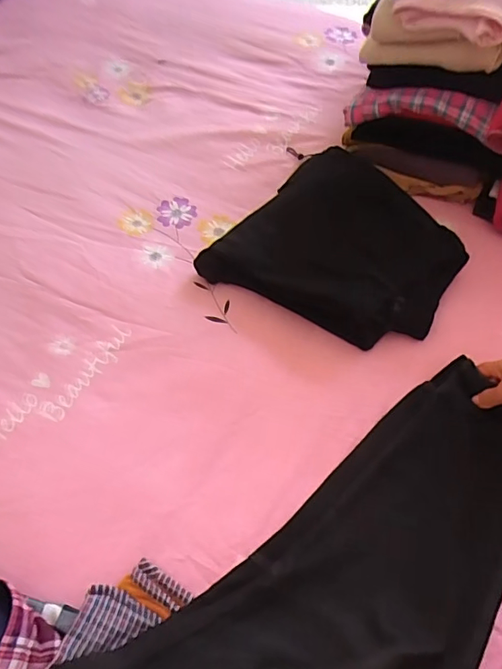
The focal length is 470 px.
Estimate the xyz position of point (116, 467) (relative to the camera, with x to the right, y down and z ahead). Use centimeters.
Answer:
(-17.6, 17.3, 61.1)

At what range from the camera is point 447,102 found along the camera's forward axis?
700 millimetres

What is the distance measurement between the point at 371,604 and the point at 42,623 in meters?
0.366

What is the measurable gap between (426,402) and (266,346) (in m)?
0.233

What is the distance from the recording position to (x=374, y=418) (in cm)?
63.5

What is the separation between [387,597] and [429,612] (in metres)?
0.046

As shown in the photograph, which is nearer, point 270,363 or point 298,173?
point 270,363

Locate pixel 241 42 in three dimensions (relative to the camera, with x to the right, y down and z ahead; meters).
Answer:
(-0.020, -0.603, 0.970)

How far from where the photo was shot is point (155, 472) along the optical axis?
614mm

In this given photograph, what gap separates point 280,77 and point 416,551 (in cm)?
88.0

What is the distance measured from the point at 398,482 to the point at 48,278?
59.8cm

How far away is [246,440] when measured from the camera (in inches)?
25.24

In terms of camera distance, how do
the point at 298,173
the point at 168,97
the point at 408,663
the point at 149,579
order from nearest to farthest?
the point at 408,663 < the point at 149,579 < the point at 298,173 < the point at 168,97

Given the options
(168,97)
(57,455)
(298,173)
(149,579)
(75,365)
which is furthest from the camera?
(168,97)

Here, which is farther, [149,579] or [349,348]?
[349,348]

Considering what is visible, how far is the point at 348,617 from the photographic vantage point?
0.519m

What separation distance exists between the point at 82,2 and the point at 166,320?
2.769ft

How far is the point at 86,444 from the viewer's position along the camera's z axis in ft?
2.051

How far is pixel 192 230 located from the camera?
0.794 metres

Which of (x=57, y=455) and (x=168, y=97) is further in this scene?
(x=168, y=97)

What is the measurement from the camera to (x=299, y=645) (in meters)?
0.502

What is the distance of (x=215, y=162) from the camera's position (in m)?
0.855

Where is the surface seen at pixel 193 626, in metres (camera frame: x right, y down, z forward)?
(-0.062, 0.317, 0.509)
